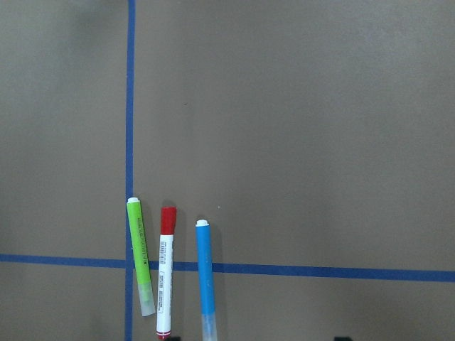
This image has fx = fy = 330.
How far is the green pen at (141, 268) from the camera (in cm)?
37.2
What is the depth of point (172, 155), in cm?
38.4
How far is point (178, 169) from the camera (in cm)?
38.1
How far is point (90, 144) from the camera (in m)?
0.42
